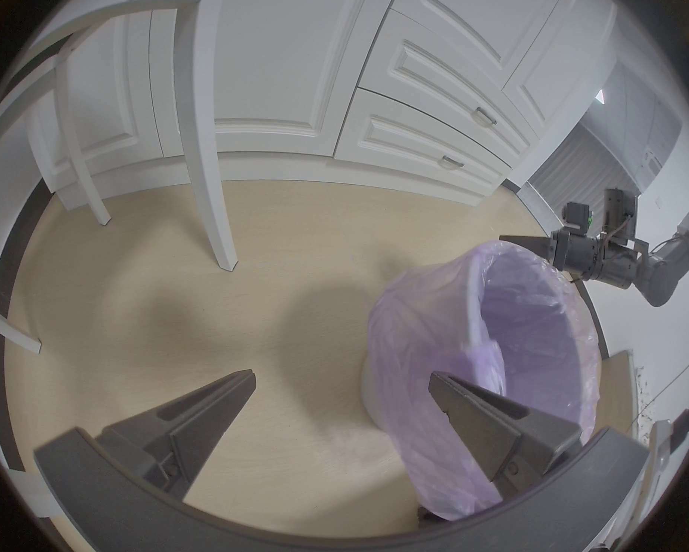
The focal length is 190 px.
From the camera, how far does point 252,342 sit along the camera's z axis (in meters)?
0.264

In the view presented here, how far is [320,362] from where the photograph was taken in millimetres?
281

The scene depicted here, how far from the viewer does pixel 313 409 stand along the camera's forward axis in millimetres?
242

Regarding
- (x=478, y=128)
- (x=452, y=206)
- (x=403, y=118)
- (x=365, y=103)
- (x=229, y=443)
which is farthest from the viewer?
(x=452, y=206)

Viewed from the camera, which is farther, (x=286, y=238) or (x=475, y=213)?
(x=475, y=213)

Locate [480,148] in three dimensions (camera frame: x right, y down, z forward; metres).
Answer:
(0.459, -0.432, 0.500)

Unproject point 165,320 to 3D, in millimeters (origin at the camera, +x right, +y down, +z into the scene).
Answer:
(-279, 68, 230)

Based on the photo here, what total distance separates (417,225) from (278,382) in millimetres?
533

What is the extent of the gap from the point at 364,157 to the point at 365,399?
0.546 meters

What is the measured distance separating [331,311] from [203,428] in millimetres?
286

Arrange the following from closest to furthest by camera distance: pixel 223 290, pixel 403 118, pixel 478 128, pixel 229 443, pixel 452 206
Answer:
pixel 229 443
pixel 223 290
pixel 403 118
pixel 478 128
pixel 452 206

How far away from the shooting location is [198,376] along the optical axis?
0.212 meters

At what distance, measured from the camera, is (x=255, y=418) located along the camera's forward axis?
0.212 metres

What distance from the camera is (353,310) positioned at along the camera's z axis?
34.7 centimetres

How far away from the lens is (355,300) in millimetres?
358

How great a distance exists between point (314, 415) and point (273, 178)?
527mm

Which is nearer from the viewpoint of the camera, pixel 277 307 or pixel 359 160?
pixel 277 307

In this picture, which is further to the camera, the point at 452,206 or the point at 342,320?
the point at 452,206

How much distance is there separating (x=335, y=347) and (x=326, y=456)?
16.7 centimetres

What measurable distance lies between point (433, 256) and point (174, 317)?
1.931ft

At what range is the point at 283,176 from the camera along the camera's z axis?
0.465 m

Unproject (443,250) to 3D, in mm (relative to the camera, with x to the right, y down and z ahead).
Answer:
(293, -76, 534)

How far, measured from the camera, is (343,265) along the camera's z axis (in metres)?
0.392
